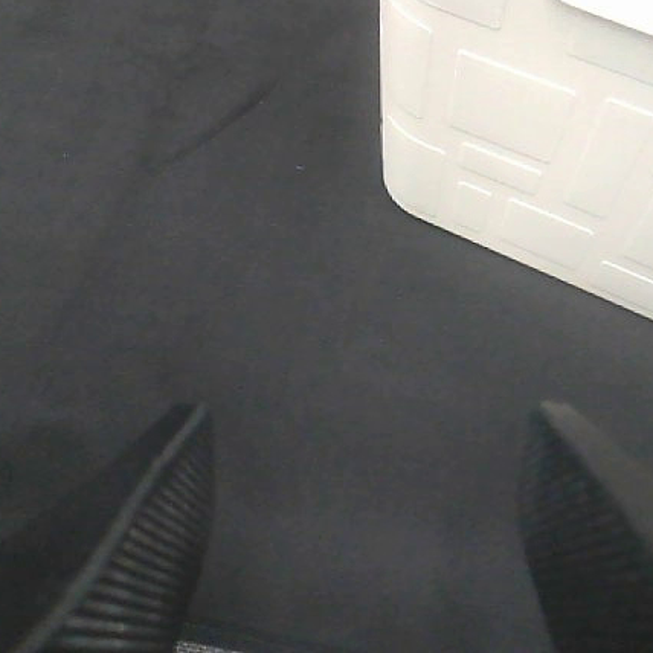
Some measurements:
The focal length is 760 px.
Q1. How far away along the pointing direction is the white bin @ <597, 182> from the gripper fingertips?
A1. Approx. 19.0 centimetres

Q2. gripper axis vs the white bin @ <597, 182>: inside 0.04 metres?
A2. No

